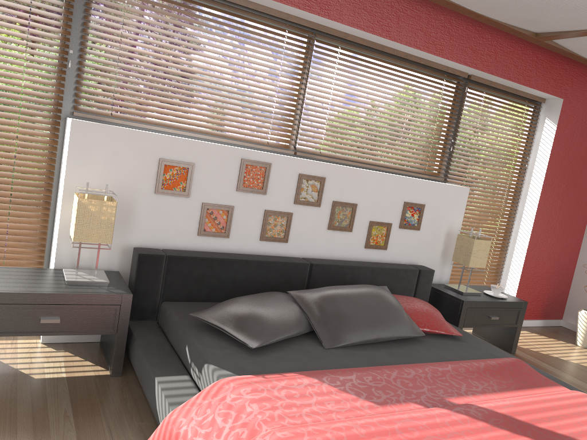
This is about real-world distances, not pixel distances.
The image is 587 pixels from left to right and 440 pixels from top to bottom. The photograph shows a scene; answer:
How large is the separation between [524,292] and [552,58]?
82.2 inches

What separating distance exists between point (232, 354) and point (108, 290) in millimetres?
700

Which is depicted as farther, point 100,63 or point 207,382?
point 100,63

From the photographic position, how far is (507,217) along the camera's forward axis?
470cm

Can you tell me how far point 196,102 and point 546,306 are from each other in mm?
3886

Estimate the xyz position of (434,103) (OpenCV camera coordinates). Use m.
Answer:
(1.13, -0.94, 4.10)

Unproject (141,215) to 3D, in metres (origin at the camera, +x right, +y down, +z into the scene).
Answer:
(-0.85, -0.03, 2.84)

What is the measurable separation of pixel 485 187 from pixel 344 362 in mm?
2722

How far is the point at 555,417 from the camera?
2.08m

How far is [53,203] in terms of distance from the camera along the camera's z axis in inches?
114

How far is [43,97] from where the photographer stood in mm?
2739

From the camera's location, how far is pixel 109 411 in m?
2.20

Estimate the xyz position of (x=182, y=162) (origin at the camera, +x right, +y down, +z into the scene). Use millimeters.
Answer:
(-629, -327, 2881)

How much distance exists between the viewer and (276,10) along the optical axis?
3237 millimetres

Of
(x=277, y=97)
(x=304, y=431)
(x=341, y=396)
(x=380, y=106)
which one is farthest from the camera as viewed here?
(x=380, y=106)

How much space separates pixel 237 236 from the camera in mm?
3141

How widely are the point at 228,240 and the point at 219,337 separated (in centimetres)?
83

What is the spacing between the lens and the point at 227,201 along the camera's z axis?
10.1ft

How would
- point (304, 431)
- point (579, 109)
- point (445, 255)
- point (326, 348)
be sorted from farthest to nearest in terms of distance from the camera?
point (579, 109), point (445, 255), point (326, 348), point (304, 431)

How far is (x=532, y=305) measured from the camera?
4.83 meters

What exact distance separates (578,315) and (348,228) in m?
2.47

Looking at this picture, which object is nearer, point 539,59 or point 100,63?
point 100,63

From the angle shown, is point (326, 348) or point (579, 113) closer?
point (326, 348)
